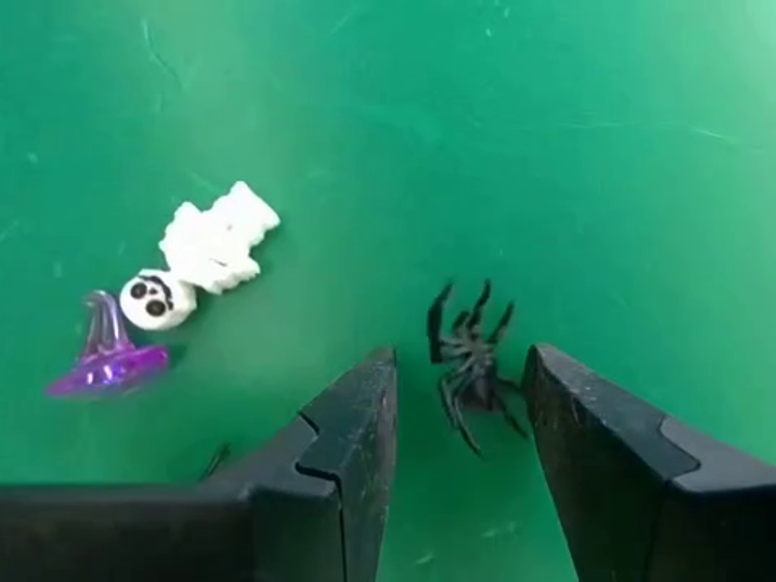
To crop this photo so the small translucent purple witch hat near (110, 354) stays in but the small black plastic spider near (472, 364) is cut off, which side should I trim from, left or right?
right
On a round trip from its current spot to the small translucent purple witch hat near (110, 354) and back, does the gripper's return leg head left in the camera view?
no
